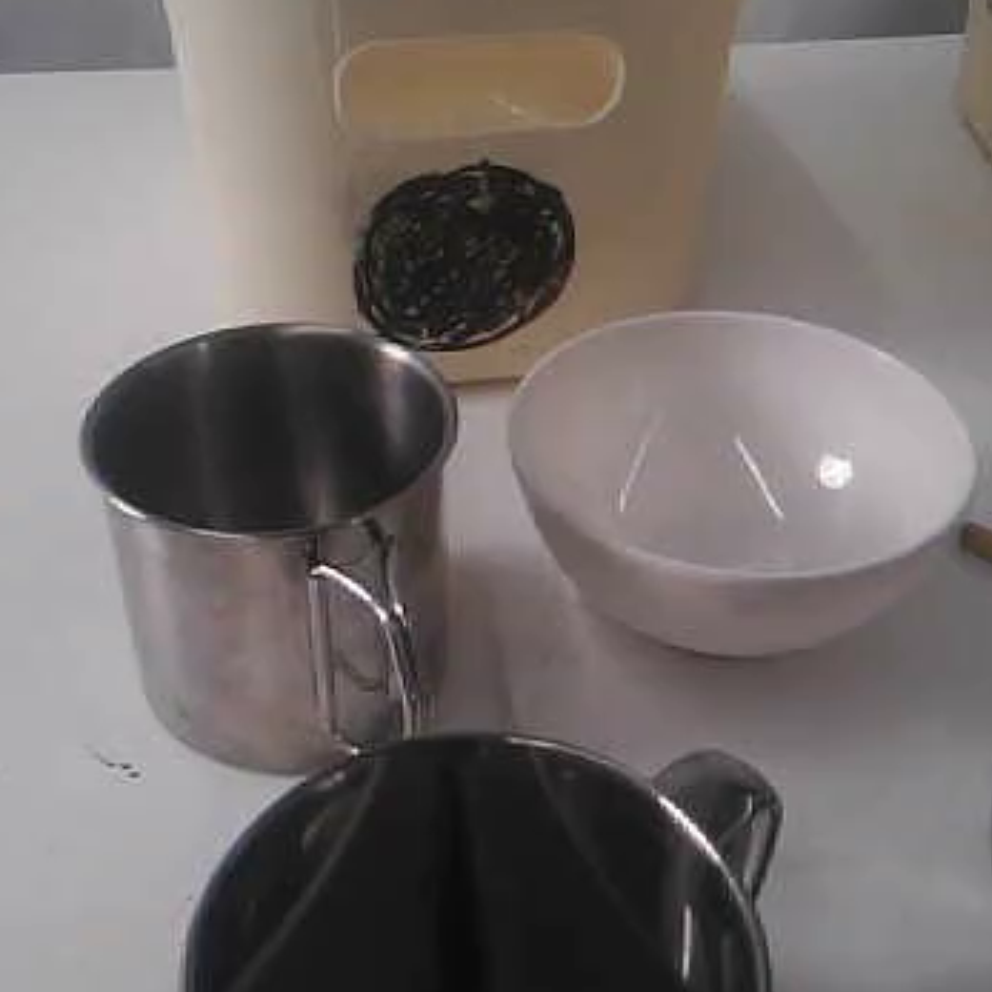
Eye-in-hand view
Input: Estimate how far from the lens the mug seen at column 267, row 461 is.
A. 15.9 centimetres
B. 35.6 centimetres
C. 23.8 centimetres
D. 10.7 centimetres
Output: B
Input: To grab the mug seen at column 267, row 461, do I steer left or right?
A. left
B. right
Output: A
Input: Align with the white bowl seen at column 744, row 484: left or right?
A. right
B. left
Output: A
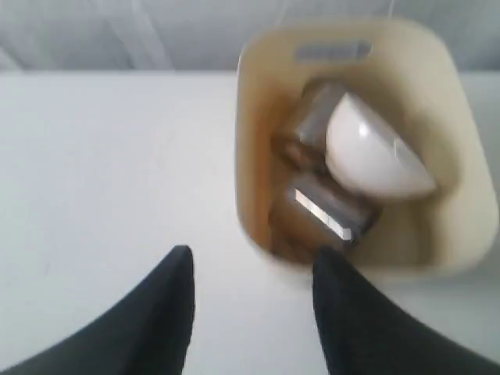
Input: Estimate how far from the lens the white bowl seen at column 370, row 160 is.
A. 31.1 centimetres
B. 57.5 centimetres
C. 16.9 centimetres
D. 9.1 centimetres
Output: A
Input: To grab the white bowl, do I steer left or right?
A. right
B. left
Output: A
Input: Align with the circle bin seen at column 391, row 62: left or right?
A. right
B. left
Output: A
